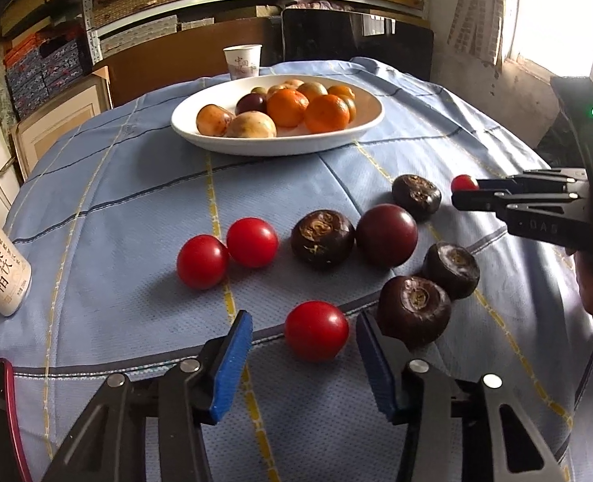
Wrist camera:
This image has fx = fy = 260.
Q1. Depth of pixel (502, 151) from the viewer? A rough figure will do. Answer in a sentence.
A1. Pixel (502, 151) appears at a camera distance of 29 cm.

Q2. Could you tell me how far apart the paper cup at pixel (242, 61) and the lone cherry tomato at pixel (317, 330) really are? A rough figure will do. Answer in a sentence.
A2. Measured in 3D, the distance from the paper cup at pixel (242, 61) to the lone cherry tomato at pixel (317, 330) is 48 cm.

Q3. How far is pixel (331, 254) located from the smooth purple fruit at pixel (386, 235)? A rough figure will do. Answer in a sentence.
A3. The distance from pixel (331, 254) to the smooth purple fruit at pixel (386, 235) is 3 cm.

